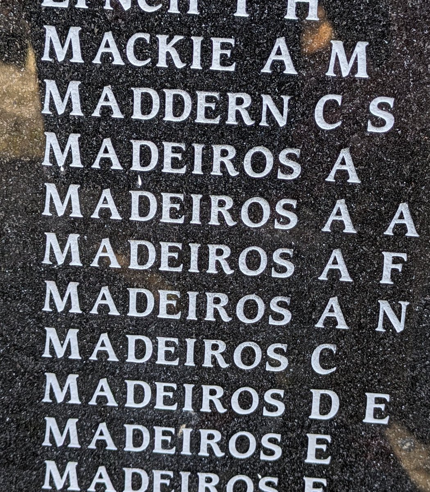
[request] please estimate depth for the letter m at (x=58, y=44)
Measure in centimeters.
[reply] It's about 34.2 cm away.
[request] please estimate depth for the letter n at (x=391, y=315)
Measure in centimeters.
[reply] It's about 35.1 cm away.
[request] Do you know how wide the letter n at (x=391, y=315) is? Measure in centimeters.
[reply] Just about 1.7 cm.
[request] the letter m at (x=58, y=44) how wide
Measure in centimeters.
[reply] Approximately 1.8 cm.
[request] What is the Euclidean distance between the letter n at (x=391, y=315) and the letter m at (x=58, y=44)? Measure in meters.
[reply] roughly 0.217 m
